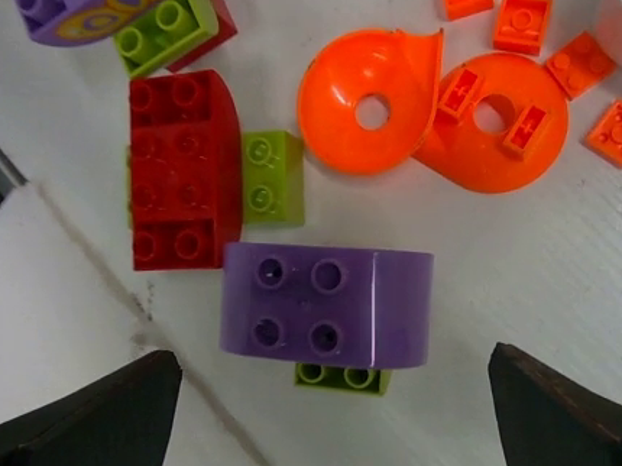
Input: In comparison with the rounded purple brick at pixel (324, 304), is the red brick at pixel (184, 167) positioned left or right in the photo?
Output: left
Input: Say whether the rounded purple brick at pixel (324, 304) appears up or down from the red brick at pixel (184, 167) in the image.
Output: down
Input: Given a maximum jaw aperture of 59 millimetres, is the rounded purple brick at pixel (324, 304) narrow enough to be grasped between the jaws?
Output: yes
